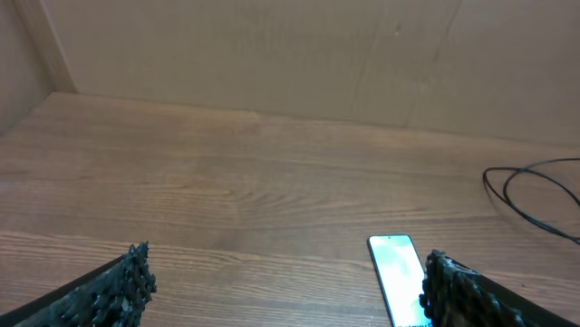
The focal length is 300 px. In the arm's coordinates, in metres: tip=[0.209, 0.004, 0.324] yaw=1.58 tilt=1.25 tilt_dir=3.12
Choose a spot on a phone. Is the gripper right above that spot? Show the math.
Phone: at (395, 258)
Where the gripper would land: below the image
Gap right in the image ≈ 0.211 m
Gap up in the image ≈ 0.189 m
Image right, in the arm's axes = (cos(yaw), sin(yaw)) = (cos(1.58), sin(1.58)) = (-0.009, 1.000)
Image up, in the arm's axes = (-sin(yaw), cos(yaw)) = (-1.000, -0.009)
Move = gap right × image right + gap up × image up = 0.211 × (-0.009, 1.000) + 0.189 × (-1.000, -0.009) = (-0.191, 0.209) m
New position = tip + move = (0.209, 0.004) + (-0.191, 0.209) = (0.018, 0.213) m
Distance to move = √((-0.191)² + 0.209²) = 0.283 m
Lined up (within 0.02 m)? 0.283 ≥ 0.02, so no
